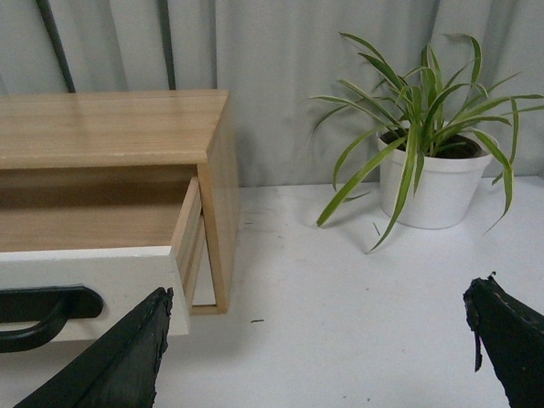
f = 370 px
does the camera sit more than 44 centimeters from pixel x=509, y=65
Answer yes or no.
Yes
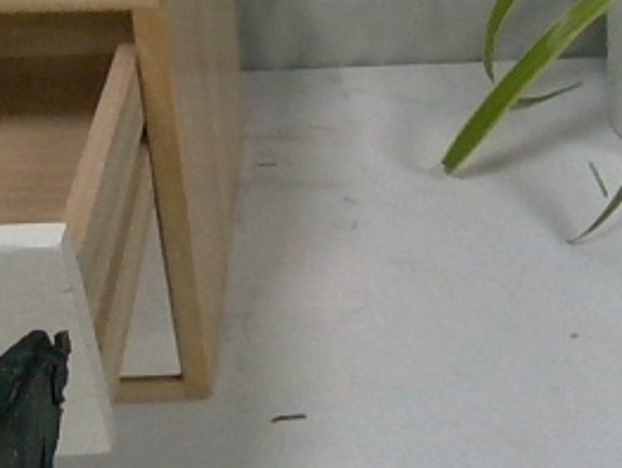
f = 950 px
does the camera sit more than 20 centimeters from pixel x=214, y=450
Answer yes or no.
Yes
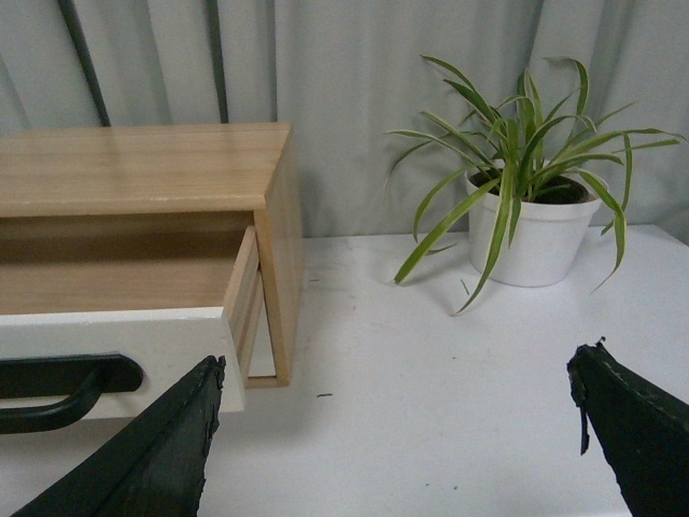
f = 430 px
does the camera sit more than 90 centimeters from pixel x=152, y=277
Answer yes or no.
No
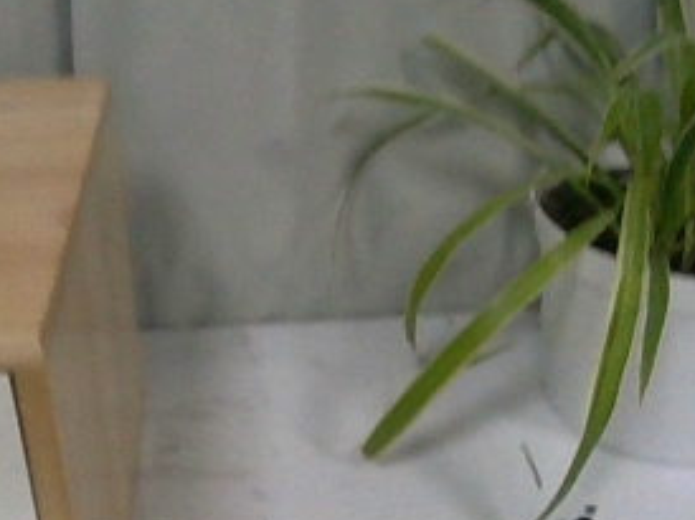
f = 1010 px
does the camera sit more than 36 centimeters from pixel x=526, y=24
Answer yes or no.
Yes
